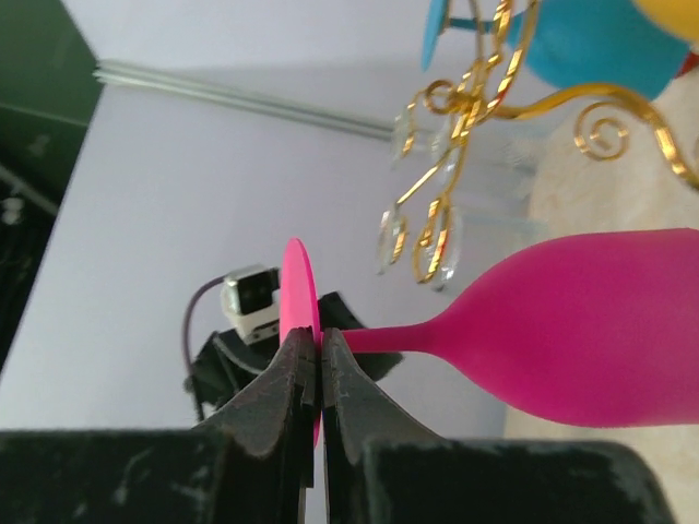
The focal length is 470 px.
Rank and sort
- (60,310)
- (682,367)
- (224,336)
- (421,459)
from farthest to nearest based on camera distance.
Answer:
(60,310) → (224,336) → (682,367) → (421,459)

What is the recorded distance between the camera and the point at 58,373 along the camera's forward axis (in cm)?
85.4

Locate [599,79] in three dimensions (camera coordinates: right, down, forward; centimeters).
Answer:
(17.2, -12.6, 33.0)

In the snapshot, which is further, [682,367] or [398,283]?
[398,283]

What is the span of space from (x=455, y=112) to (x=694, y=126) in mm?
422

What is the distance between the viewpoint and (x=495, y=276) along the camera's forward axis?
0.18 metres

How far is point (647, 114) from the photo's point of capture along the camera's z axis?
310 millimetres

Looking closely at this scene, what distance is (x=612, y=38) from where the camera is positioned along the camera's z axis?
31.8 cm

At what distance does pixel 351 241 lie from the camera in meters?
0.97

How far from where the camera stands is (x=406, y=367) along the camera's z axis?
92.7 centimetres

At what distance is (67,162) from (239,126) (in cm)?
135.0

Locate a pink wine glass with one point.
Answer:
(622, 338)

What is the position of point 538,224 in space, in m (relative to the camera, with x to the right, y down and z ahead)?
(0.357, -0.071, 0.905)

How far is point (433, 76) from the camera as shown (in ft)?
2.78

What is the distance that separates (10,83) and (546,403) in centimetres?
176.0

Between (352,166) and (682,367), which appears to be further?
(352,166)

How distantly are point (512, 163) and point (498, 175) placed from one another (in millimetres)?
39

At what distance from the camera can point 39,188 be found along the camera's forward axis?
2.28 metres
